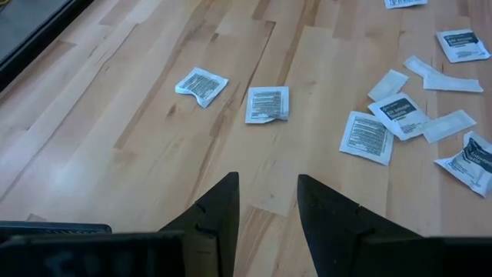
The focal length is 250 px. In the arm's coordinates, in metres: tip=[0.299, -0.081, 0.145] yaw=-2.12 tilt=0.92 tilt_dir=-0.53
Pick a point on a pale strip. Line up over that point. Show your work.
Pale strip: pixel (450, 124)
Where the gripper would land: (262, 244)
Error right in the picture ≈ 0.206 m
Error up in the picture ≈ 0.117 m
Picture right, in the arm's axes = (cos(yaw), sin(yaw)) = (cos(-2.12), sin(-2.12)) = (-0.522, -0.853)
Picture up, in the arm's axes = (-sin(yaw), cos(yaw)) = (0.853, -0.522)
Move = error right * picture right + error up * picture up = 0.206 * (-0.522, -0.853) + 0.117 * (0.853, -0.522) = (-0.008, -0.237) m
Target = tip + move = (0.299, -0.081) + (-0.008, -0.237) = (0.291, -0.318) m
Length of the move = sqrt((-0.008)^2 + (-0.237)^2) = 0.237 m
Lined up already (within 0.02 m)? 0.237 >= 0.02, so no
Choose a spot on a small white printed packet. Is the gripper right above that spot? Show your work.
Small white printed packet: pixel (202, 85)
Where the gripper would land: (262, 244)
Error right in the picture ≈ -0.074 m
Error up in the picture ≈ 0.197 m
Picture right, in the arm's axes = (cos(yaw), sin(yaw)) = (cos(-2.12), sin(-2.12)) = (-0.522, -0.853)
Picture up, in the arm's axes = (-sin(yaw), cos(yaw)) = (0.853, -0.522)
Move = error right * picture right + error up * picture up = -0.074 * (-0.522, -0.853) + 0.197 * (0.853, -0.522) = (0.207, -0.040) m
Target = tip + move = (0.299, -0.081) + (0.207, -0.040) = (0.506, -0.121) m
Length of the move = sqrt(0.207^2 + (-0.040)^2) = 0.211 m
Lined up (within 0.02 m)? 0.211 >= 0.02, so no
